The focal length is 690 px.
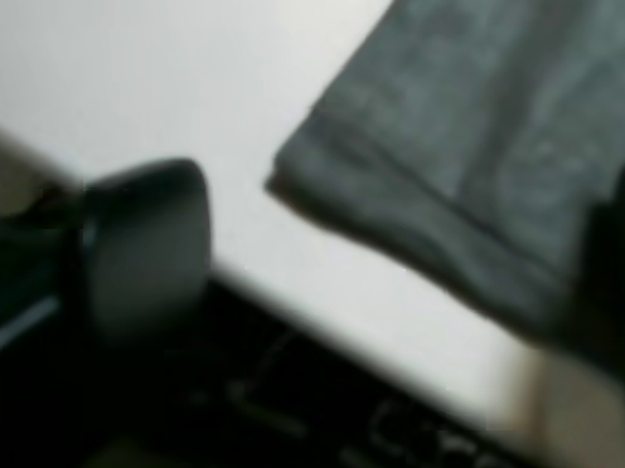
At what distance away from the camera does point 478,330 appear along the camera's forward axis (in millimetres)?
116

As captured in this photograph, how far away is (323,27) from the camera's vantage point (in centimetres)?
13.5

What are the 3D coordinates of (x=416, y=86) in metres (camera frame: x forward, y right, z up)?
(0.126, 0.020, 0.027)

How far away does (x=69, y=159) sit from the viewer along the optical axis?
14.7cm

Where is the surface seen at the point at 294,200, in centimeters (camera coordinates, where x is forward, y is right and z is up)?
(13.0, -0.3, 0.6)

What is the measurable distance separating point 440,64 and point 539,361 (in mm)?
57

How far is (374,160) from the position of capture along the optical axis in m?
0.124

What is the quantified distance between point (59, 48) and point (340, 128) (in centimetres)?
6.5

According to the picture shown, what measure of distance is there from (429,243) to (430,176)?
1.2cm

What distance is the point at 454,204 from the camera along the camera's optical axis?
4.67 inches

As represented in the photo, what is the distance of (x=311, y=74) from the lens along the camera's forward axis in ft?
0.438

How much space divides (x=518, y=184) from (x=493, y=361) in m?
0.031

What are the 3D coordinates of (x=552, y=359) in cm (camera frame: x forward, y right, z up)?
(11.2, 4.1, -2.1)

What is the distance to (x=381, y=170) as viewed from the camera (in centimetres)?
12.3

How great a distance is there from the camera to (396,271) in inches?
4.79

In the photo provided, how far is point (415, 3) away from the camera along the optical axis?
129 millimetres

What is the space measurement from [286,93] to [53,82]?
0.051m

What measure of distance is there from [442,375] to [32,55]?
10.8cm
